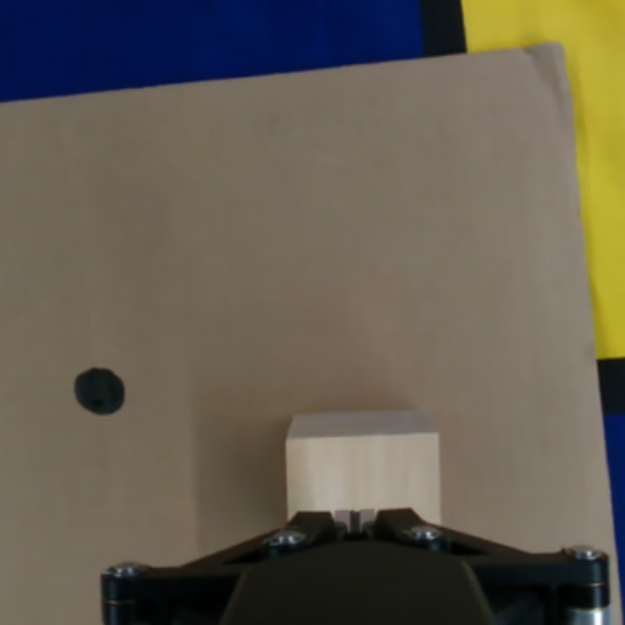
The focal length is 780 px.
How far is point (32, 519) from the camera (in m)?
0.36
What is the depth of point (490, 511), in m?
0.37
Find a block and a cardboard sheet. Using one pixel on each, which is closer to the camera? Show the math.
Block: pixel (360, 453), depth ≈ 30.1 cm
Cardboard sheet: pixel (275, 242), depth ≈ 36.0 cm
Comparison: 30.1 < 36.0
Closer: block
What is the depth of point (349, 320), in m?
0.36
